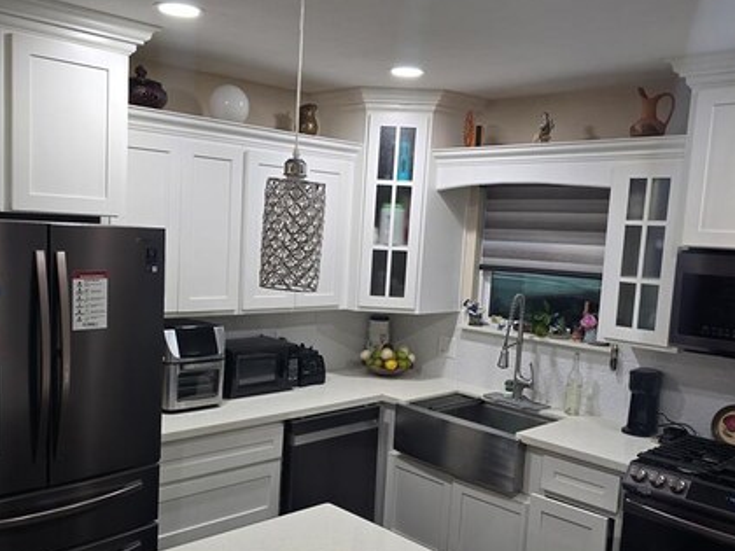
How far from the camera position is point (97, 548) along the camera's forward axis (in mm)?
2484

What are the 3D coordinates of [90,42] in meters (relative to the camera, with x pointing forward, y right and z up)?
(2.65, -0.98, 0.82)

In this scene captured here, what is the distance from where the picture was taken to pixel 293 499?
3300mm

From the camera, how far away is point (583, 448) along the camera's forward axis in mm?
2923

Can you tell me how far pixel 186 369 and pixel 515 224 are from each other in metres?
1.88

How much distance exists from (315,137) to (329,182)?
0.83 ft

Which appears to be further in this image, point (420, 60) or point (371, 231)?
point (371, 231)

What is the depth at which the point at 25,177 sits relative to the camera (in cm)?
249

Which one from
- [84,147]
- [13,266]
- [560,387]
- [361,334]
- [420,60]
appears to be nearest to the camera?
[13,266]

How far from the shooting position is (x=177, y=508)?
9.52 feet

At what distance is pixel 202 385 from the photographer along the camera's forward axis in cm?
318

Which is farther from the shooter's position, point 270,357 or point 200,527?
point 270,357

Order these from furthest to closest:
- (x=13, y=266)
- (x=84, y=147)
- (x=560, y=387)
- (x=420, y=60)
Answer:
(x=560, y=387), (x=420, y=60), (x=84, y=147), (x=13, y=266)

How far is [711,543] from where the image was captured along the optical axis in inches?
98.2

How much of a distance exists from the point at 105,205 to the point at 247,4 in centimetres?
89

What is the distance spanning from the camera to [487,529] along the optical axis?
10.7 ft

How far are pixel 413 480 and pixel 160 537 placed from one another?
49.9 inches

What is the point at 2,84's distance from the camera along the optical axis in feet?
7.95

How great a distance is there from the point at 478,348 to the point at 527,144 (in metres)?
1.12

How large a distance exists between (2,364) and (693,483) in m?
2.29

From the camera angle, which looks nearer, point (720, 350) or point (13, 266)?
point (13, 266)

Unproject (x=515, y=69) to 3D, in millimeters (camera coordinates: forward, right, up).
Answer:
(3223, 618, 862)

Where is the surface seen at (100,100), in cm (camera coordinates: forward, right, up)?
(269, -96, 63)
